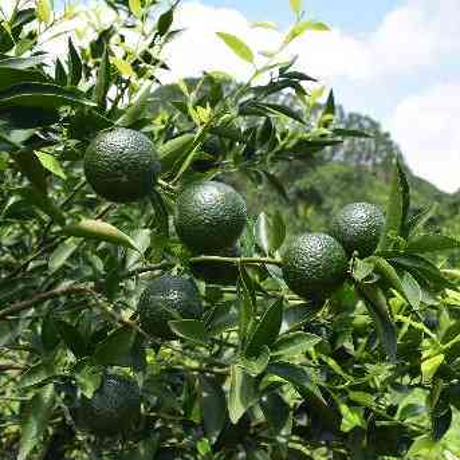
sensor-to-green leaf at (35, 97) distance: 75.2 cm
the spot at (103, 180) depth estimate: 80.7 cm
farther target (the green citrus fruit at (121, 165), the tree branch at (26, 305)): The tree branch
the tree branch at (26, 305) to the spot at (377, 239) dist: 30.5 cm
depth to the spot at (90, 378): 86.0 cm
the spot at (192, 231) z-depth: 82.6 cm
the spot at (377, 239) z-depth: 82.9 cm
